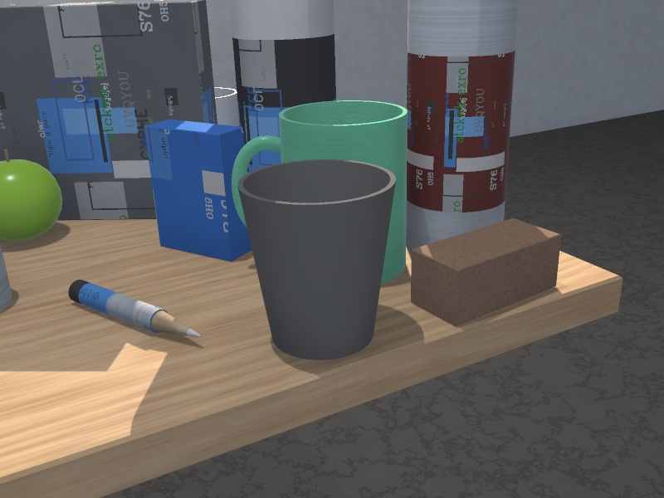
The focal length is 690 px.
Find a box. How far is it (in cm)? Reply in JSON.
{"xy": [197, 187], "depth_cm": 52.6}
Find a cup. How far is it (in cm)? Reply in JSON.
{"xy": [319, 251], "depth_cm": 36.1}
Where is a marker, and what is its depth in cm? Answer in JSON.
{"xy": [127, 309], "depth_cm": 43.7}
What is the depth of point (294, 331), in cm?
39.1
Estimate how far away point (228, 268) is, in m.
0.523
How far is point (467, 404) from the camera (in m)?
1.788
